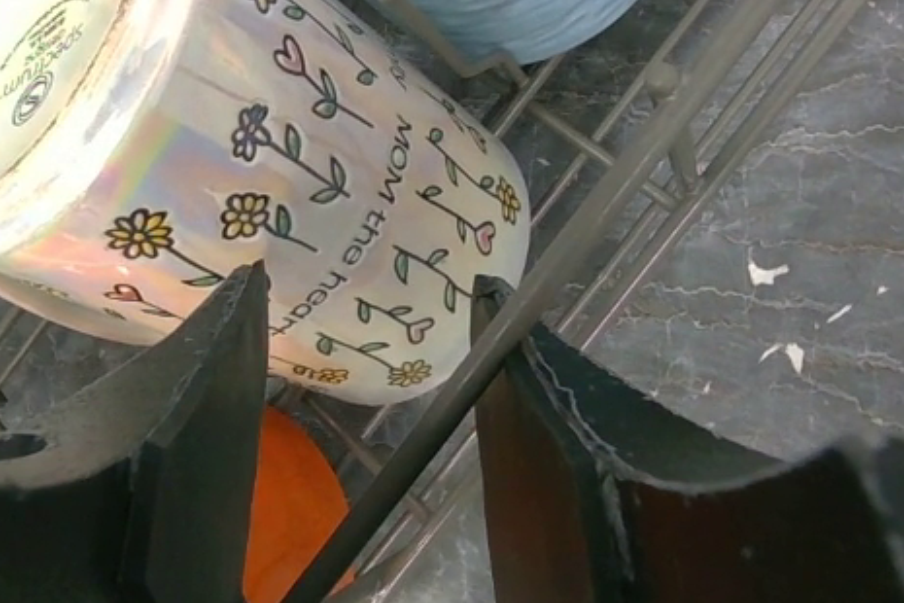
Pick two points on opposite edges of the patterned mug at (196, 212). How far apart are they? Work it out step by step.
Physical size ≈ 8.6 cm
Edge pixels: (105, 335), (347, 11)
Size in the image = √((347 − 105)² + (335 − 11)²) = 404 px
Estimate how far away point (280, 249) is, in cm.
17.0
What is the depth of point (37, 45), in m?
0.167
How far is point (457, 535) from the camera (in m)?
0.268
